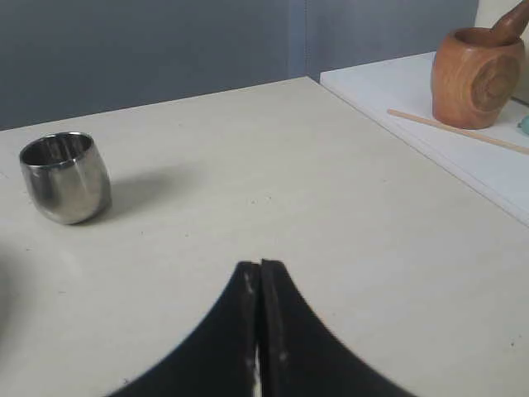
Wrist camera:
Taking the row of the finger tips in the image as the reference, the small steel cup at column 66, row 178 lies above it.
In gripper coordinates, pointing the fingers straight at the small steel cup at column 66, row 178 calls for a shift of 0.180 meters to the left and 0.059 meters down.
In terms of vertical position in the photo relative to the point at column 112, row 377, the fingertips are further up.
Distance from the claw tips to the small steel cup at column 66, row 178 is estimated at 0.322 meters.
